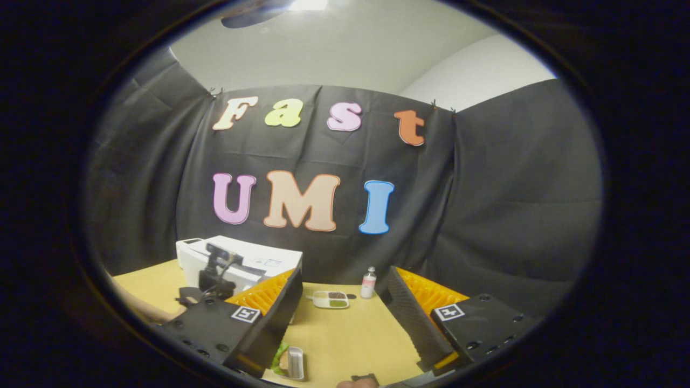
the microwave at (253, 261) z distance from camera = 0.481 m.
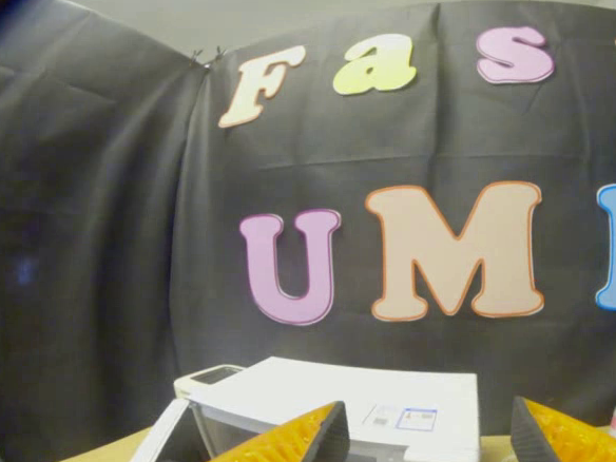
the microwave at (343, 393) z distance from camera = 0.456 m.
